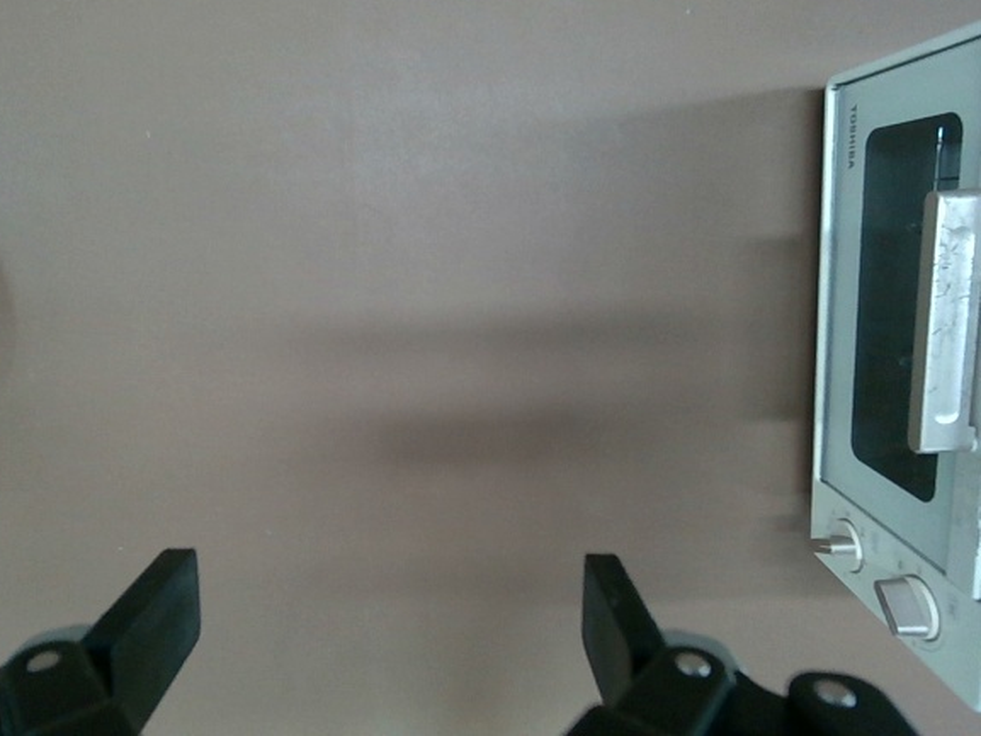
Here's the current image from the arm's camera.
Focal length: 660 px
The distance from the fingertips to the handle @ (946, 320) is 31.7 cm.
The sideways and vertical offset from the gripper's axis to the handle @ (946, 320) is 26.0 cm right and 3.5 cm up.
